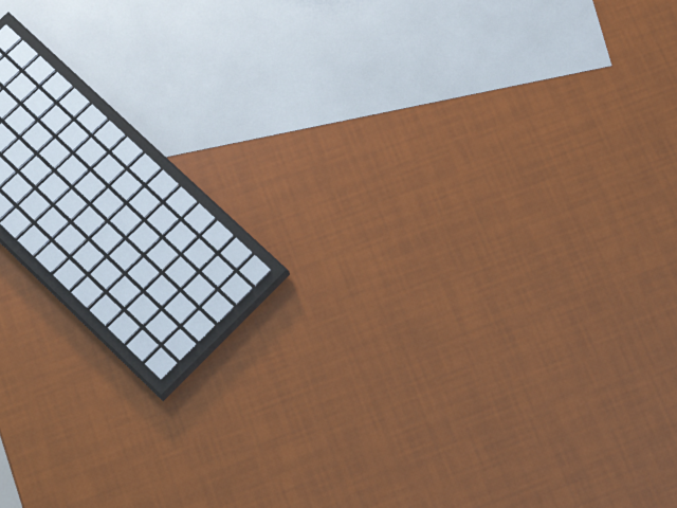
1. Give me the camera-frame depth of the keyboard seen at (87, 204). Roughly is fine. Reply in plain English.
The distance between the lens and the keyboard seen at (87, 204) is 104 centimetres.
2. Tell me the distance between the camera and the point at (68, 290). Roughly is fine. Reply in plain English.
Seen from the camera, the point at (68, 290) lies at a depth of 102 centimetres.
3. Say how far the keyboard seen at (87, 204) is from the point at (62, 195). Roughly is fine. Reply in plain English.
The distance of the keyboard seen at (87, 204) from the point at (62, 195) is about 2 centimetres.
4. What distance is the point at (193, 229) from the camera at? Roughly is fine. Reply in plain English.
In camera coordinates, the point at (193, 229) has a depth of 104 centimetres.
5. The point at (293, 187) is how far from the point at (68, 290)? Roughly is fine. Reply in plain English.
The estimated distance from the point at (293, 187) to the point at (68, 290) is 18 centimetres.
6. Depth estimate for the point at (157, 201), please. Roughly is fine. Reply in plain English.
The estimated depth of the point at (157, 201) from the camera is 104 centimetres.
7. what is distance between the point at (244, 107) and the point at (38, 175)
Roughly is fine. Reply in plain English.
The distance of the point at (244, 107) from the point at (38, 175) is about 16 centimetres.
